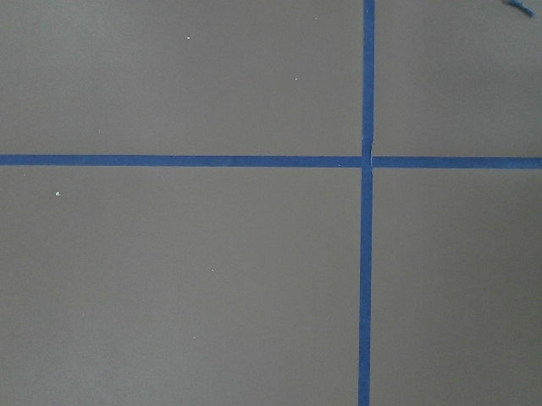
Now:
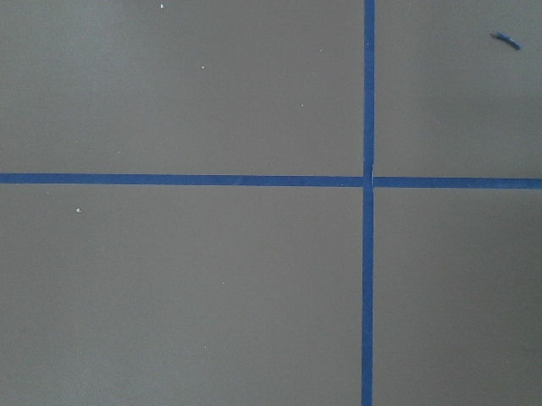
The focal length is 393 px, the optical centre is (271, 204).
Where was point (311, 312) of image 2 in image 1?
[306, 300]
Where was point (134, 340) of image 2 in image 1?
[120, 330]
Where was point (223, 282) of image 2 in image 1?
[213, 270]
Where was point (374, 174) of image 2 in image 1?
[374, 154]
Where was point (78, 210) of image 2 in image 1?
[57, 193]
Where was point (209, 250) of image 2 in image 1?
[198, 236]
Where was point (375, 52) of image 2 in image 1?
[375, 19]
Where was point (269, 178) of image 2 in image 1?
[261, 158]
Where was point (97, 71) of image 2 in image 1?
[74, 43]
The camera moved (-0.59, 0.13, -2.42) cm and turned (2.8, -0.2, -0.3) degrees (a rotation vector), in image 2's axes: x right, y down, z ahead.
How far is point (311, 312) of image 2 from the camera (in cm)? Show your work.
Match in image 1: (306, 300)
Lens distortion: small
With the camera's turn undone = (306, 300) rotated by (-2.8, 0.2, 0.3) degrees = (307, 321)
Disparity in y = 321 - 312 = 9 px, too small to triangulate
Estimated depth ~ 37.5 cm
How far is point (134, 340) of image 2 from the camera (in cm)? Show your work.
Match in image 1: (120, 330)
Lens distortion: small
With the camera's turn undone = (120, 330) rotated by (-2.8, 0.2, 0.3) degrees = (118, 351)
Disparity in x = 118 - 134 = -16 px
Pixels from centre = 118 - 271 = -153 px
Depth = (focal length * move right - pixels from centre * move ahead) / disparity = (393 * (-0.59) - (-153) * (-2.42)) / (-16) = (-231.87 - 370.26) / (-16) = -602.13 / (-16) = 37.6 cm
